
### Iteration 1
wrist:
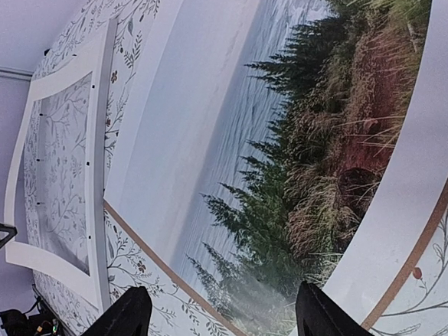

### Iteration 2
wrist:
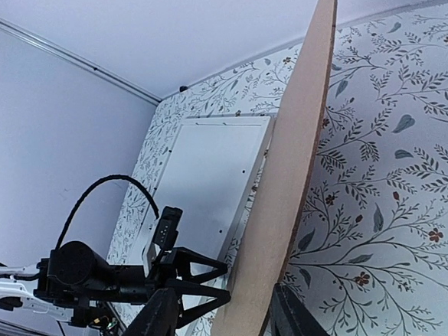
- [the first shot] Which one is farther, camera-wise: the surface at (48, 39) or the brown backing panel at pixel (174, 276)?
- The surface at (48, 39)

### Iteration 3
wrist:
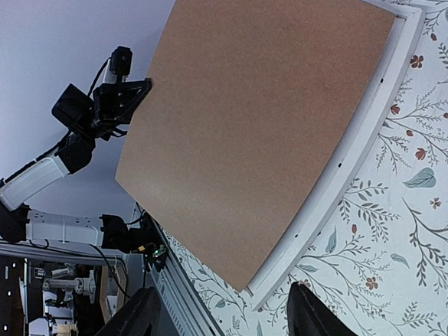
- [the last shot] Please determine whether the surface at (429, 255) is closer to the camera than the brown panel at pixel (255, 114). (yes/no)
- Yes
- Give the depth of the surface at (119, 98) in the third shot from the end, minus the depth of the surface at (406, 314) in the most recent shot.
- 4.5 in

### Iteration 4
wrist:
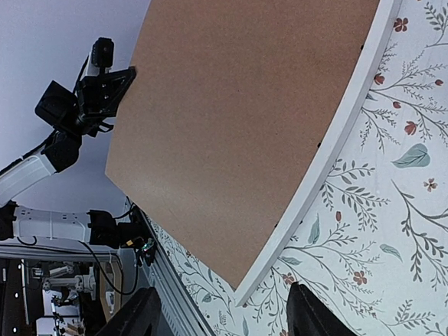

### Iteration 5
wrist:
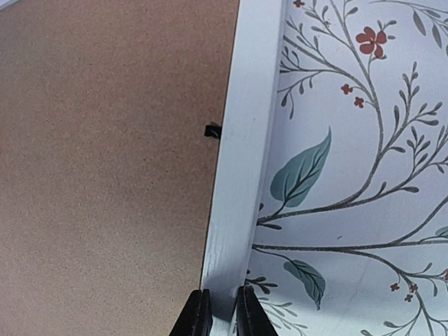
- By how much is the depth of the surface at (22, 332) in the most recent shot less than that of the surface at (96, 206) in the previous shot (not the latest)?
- 24.4 in
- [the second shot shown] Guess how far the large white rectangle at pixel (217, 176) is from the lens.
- 19.7 in
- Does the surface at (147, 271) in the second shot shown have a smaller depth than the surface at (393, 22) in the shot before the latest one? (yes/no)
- No
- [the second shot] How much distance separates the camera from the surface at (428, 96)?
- 9.3 in
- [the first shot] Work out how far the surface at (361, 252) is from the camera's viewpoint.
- 5.4 in
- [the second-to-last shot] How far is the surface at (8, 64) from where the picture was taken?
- 19.5 in
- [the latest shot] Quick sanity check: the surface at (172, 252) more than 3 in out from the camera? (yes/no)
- Yes
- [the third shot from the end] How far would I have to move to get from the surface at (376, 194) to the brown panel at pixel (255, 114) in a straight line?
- 6.5 in
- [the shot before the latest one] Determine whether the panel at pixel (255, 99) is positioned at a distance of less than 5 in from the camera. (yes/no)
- No
